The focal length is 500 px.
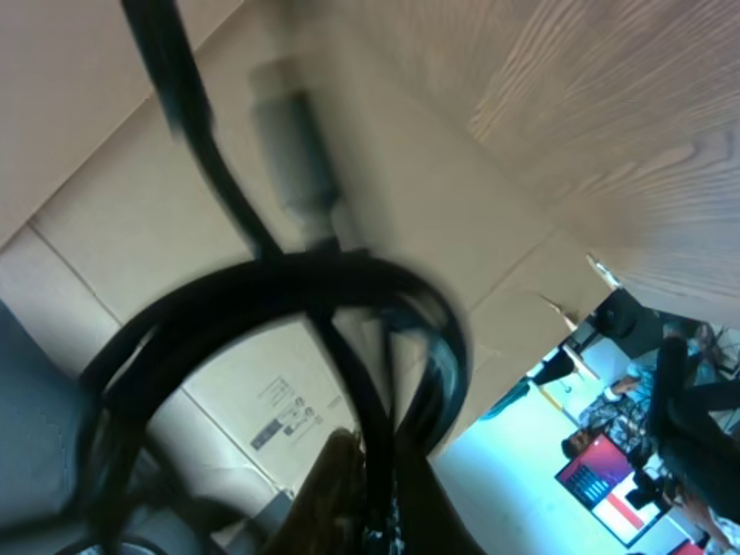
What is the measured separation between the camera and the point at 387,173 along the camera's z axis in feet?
2.81

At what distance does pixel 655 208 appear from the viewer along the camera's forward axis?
0.51 metres

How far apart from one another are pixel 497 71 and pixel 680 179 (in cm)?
23.1

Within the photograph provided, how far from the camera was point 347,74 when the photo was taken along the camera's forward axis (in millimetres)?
848

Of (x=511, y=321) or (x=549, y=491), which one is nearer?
(x=511, y=321)

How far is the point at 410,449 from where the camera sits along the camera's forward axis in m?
0.08

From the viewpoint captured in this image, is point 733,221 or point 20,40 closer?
point 733,221

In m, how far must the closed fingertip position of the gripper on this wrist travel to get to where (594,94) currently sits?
0.44

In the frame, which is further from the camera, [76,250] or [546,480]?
[546,480]

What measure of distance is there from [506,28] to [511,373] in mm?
578

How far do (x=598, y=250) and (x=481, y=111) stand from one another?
0.933ft

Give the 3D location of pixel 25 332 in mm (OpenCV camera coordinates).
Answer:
(-617, 98, 914)

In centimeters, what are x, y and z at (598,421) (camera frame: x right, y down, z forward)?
(144.3, 90.7, 309.5)

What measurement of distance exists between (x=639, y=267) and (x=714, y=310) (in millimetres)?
117

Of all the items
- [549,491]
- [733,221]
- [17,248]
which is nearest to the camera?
[733,221]

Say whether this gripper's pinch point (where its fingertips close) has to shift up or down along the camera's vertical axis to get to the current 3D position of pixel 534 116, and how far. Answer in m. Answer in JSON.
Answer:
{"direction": "up", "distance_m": 0.219}

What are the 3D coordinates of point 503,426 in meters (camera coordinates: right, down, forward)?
(0.880, 0.978, 3.266)

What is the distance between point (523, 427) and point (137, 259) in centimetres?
293.7

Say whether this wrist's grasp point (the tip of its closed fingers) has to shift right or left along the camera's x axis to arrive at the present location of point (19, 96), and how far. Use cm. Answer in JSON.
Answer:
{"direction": "left", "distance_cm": 42.0}

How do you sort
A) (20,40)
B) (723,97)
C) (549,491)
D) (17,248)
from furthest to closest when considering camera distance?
(549,491) > (17,248) > (20,40) > (723,97)

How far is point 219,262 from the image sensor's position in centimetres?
87.9

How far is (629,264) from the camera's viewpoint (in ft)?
2.32

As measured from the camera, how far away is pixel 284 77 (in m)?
0.85

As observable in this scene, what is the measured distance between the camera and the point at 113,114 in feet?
2.48

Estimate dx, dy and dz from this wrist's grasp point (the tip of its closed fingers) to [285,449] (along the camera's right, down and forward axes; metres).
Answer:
(-0.149, 0.266, 0.786)

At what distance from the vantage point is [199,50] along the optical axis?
844 millimetres

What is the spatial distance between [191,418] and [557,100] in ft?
2.52
